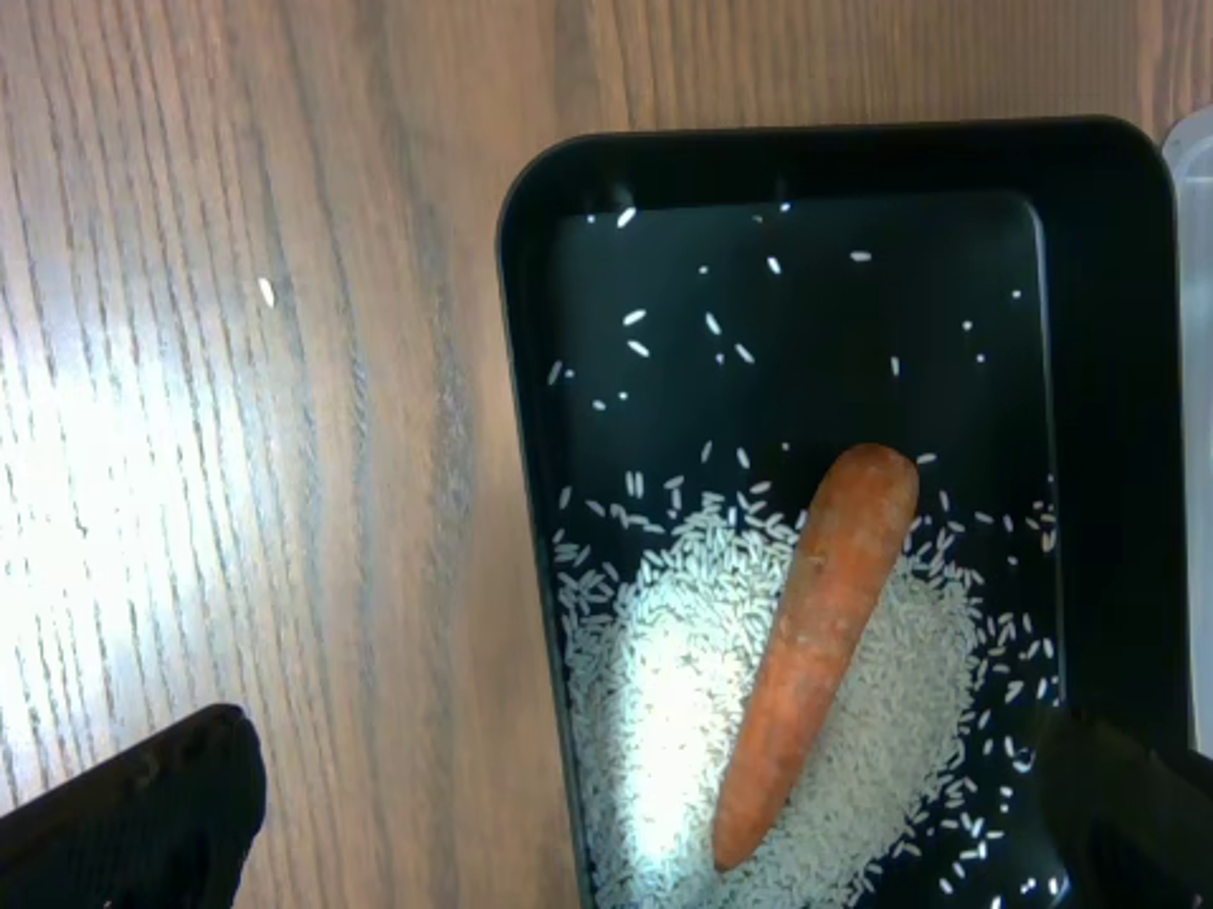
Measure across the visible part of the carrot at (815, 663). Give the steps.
Physical span: about 2.1 cm
Edge pixels: (769, 646), (842, 674)
Span in the image = sqrt((842 - 769)^2 + (674 - 646)^2) = 78 px
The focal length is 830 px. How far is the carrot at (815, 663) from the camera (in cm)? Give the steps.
Depth = focal length * physical span / span in the image = 830 * 2.1 / 78 = 22.3 cm
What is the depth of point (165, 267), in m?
0.201
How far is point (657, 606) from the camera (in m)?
0.237
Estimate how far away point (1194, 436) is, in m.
0.278
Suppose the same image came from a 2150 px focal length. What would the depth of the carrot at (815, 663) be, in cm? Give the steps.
Depth = focal length * physical span / span in the image = 2150 * 2.1 / 78 = 57.9 cm
